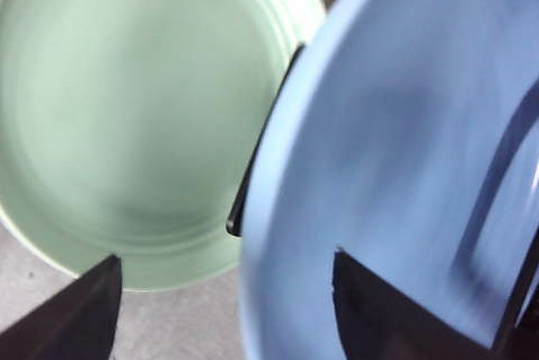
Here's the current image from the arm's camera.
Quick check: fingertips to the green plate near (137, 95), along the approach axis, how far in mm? 150 mm
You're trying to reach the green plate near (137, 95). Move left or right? left
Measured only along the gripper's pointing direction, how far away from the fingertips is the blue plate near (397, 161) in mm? 68 mm
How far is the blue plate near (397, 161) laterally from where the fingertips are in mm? 63 mm to the right
